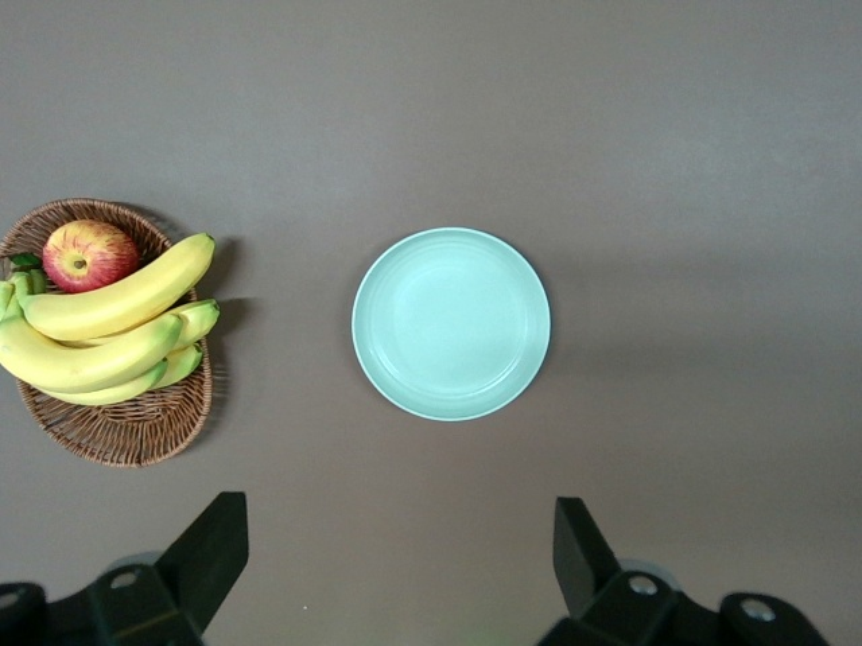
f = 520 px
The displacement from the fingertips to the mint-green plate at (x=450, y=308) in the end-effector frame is 2.5 centimetres right, 4.9 centimetres up and 38.4 centimetres forward.
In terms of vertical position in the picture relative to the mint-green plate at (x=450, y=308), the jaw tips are further down.
